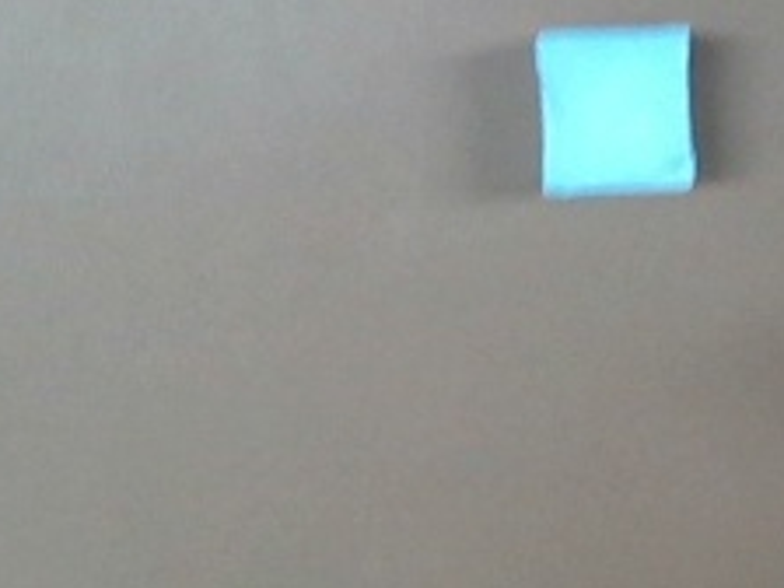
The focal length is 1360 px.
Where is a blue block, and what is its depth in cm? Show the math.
Position in the image: (614, 78)
Endpoints: (613, 30), (619, 195)
Size in the image = √((619 − 613)² + (195 − 30)²) = 165 px
Physical size ≈ 6.3 cm
Distance = focal length × physical size / size in the image = 1360 × 6.3 / 165 = 51.9 cm
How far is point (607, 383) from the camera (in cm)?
59.6
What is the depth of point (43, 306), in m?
0.595
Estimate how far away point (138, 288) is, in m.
0.593
